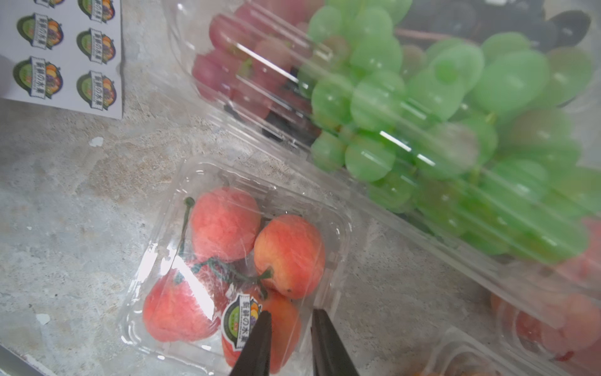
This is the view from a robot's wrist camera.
Q1. How far sideways must you move the gripper to be aligned with the round sticker at (241, 317), in centimeters?
A1. The side offset from the fingertips to the round sticker at (241, 317) works out to 2.7 centimetres left.

Q2. Say the depth of the round sticker at (241, 317). Report lengths in centimeters.
A2. Relative to the camera, the round sticker at (241, 317) sits at a depth of 10.9 centimetres.

